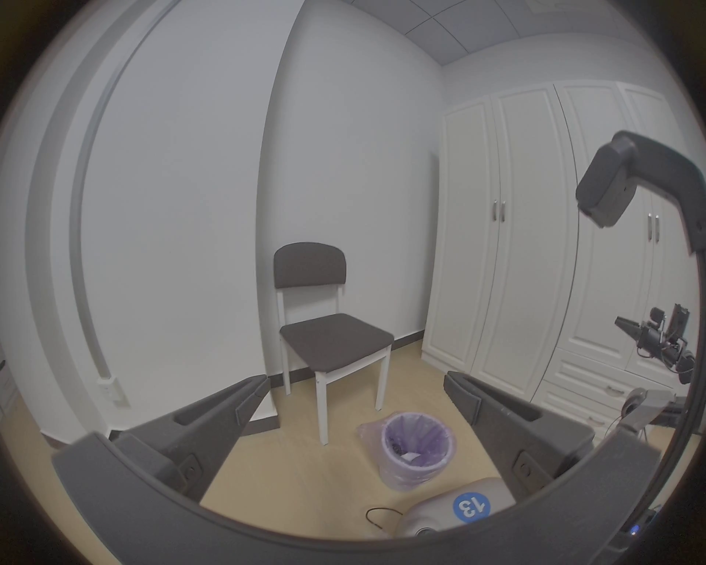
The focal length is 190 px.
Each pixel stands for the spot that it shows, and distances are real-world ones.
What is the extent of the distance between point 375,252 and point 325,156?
620 millimetres

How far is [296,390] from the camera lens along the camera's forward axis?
3.132 ft

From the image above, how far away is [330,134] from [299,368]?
1.31m

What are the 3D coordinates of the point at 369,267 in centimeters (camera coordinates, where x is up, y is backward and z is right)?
(9.6, -115.5, 10.9)

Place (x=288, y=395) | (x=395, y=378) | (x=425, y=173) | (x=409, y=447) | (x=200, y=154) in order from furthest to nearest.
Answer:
1. (x=425, y=173)
2. (x=395, y=378)
3. (x=288, y=395)
4. (x=409, y=447)
5. (x=200, y=154)

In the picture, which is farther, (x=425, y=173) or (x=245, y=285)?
(x=425, y=173)

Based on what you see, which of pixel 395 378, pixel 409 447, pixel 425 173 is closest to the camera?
pixel 409 447

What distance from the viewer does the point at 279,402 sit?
85.2 centimetres

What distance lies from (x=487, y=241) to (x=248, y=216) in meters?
1.09

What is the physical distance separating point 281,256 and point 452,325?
1049 mm

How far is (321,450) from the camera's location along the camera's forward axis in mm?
619

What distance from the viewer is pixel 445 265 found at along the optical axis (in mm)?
1109

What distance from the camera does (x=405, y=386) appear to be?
1037mm

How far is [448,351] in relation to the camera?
3.677 ft

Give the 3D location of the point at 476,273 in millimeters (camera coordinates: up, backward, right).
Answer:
(55, -941, 689)

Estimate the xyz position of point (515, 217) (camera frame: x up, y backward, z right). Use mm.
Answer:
(320, -723, 801)

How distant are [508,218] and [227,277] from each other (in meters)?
1.23

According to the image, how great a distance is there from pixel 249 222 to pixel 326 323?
551 millimetres

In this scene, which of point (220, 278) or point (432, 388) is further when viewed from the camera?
point (432, 388)

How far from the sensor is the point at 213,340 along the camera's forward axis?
526mm

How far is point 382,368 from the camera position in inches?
31.80

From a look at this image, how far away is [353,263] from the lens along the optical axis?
3.564 ft

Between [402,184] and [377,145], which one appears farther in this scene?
[402,184]
